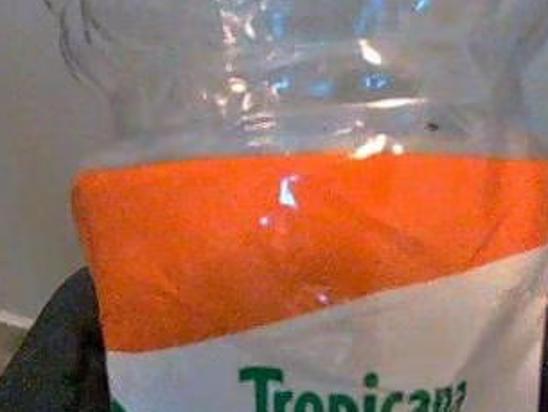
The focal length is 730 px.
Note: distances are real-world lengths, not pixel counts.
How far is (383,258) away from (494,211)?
11mm

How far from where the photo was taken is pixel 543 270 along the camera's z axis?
0.066m

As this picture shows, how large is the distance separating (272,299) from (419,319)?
0.012 meters

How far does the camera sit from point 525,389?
2.61 inches

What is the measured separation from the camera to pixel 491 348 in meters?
0.063

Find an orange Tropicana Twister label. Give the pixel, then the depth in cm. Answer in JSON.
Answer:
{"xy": [327, 391], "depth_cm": 5.8}

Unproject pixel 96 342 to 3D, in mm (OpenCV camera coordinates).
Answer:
(-17, 13, 66)

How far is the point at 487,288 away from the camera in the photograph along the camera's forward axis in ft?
0.202

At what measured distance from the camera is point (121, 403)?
6.3cm

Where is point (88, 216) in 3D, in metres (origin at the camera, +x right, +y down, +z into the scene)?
(-0.017, 0.001, 0.066)

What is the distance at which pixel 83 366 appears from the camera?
0.064 m

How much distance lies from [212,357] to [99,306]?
0.013 metres

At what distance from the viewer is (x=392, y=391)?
0.059 metres

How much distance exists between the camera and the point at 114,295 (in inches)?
2.50
